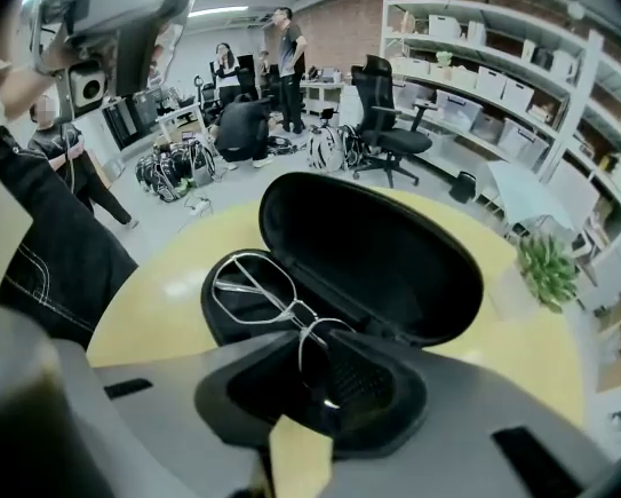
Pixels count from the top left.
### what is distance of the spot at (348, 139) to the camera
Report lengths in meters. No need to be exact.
Somewhere near 1.5 m.

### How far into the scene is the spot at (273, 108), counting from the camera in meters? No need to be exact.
I'd estimate 2.6 m.

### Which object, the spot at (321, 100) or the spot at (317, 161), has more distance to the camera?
the spot at (321, 100)

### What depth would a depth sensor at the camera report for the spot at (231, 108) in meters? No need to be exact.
About 1.4 m.

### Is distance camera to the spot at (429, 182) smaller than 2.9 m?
Yep

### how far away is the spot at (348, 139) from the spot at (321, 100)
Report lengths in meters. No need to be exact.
It's about 1.7 m.

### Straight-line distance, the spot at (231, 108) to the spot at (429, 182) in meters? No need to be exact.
About 2.2 m.

